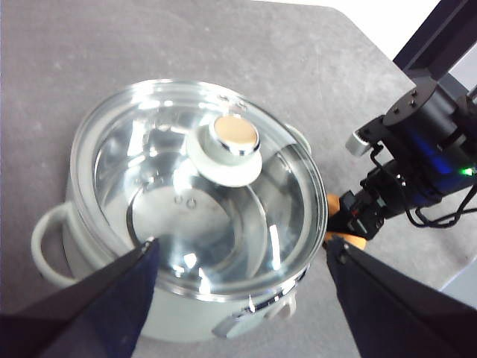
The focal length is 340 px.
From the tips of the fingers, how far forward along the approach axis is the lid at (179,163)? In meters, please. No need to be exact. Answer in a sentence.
The fingertips would draw even with the lid at (179,163) after a forward move of 0.28 m.
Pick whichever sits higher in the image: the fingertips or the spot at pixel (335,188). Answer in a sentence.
The spot at pixel (335,188) is higher in the image.
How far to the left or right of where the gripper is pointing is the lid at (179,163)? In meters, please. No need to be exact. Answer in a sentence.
Seen from the wrist camera, the lid at (179,163) is offset from the fingertips by 0.08 m to the left.
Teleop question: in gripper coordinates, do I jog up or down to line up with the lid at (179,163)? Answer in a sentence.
In gripper coordinates, pointing straight at the lid at (179,163) requires the gripper to move down.
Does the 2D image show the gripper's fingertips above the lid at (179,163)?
No.
